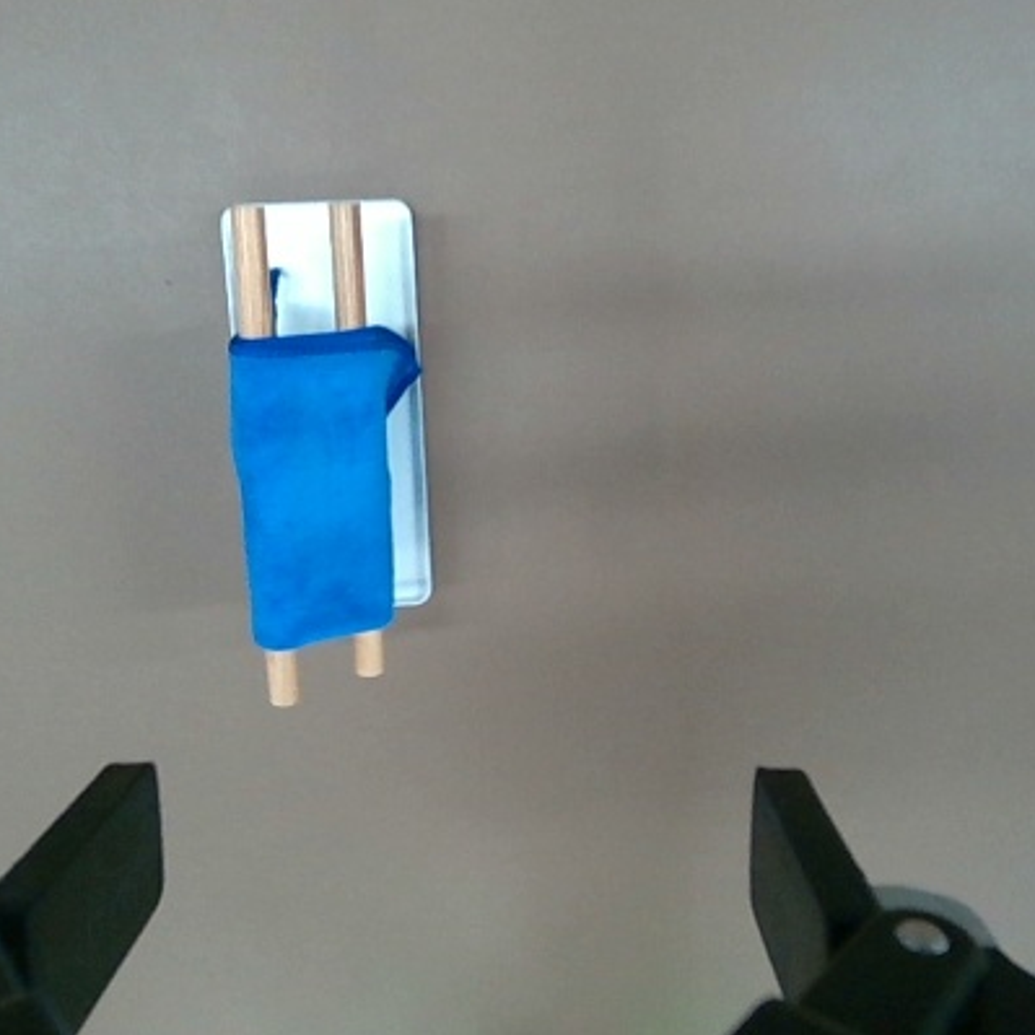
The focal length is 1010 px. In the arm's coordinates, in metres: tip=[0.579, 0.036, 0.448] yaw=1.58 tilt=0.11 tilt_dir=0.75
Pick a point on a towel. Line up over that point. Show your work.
Towel: at (312, 398)
Where the gripper would land: (448, 430)
Error right in the picture: about -0.063 m
Error up in the picture: about 0.037 m
Picture right, in the arm's axes = (cos(yaw), sin(yaw)) = (cos(1.58), sin(1.58)) = (-0.009, 1.000)
Picture up, in the arm's axes = (-sin(yaw), cos(yaw)) = (-1.000, -0.009)
Move = error right * picture right + error up * picture up = -0.063 * (-0.009, 1.000) + 0.037 * (-1.000, -0.009) = (-0.036, -0.063) m
New position = tip + move = (0.579, 0.036) + (-0.036, -0.063) = (0.543, -0.027) m
Length of the move = sqrt((-0.036)^2 + (-0.063)^2) = 0.073 m
Lined up before moving (within 0.02 m)? 0.073 >= 0.02, so no
